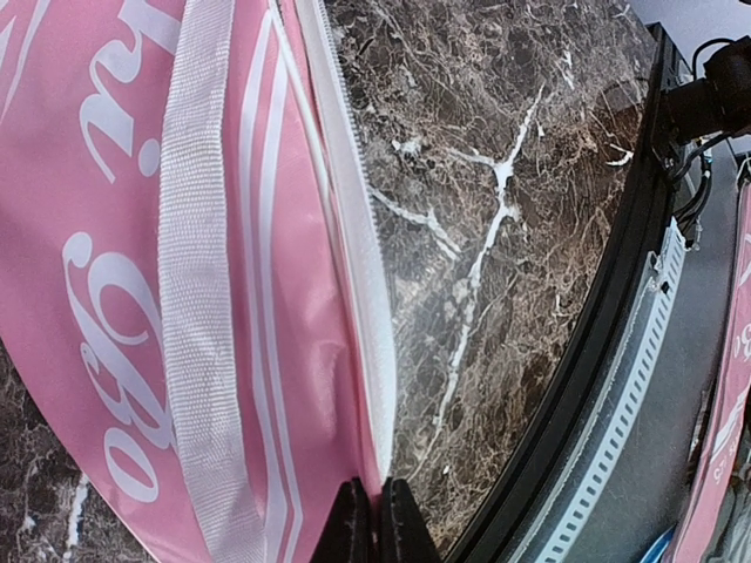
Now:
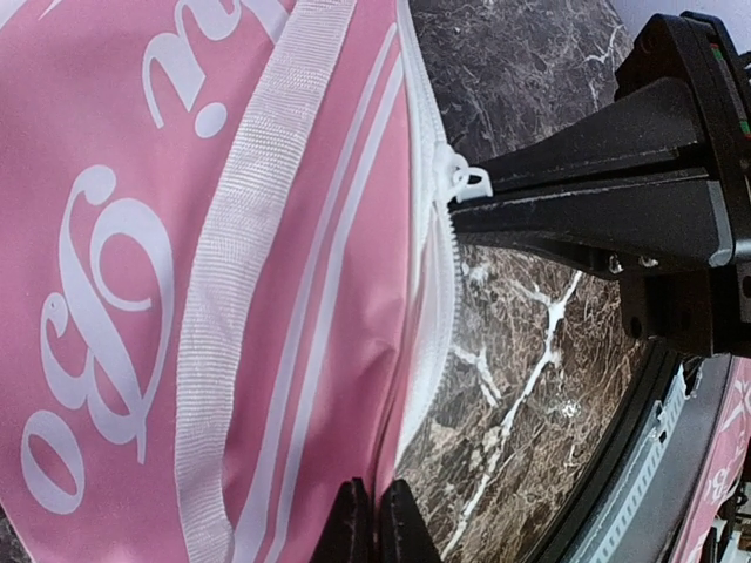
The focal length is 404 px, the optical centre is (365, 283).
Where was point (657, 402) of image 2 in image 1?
[650, 253]
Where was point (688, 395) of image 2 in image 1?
[688, 247]
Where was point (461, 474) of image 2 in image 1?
[438, 325]
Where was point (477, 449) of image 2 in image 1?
[448, 301]
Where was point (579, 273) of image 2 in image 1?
[521, 135]
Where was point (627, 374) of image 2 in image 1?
[605, 226]
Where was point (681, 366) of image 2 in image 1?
[673, 218]
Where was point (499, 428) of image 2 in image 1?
[467, 280]
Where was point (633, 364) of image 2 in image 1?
[609, 215]
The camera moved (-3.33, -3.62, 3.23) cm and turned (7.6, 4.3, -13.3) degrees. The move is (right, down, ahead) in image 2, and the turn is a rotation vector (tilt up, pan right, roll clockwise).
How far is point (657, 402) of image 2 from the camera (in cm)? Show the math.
Match in image 1: (650, 253)
Lens distortion: too large to triangulate
Depth ~ 28.9 cm
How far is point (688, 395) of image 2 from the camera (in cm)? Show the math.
Match in image 1: (688, 247)
Lens distortion: too large to triangulate
Depth ~ 33.6 cm
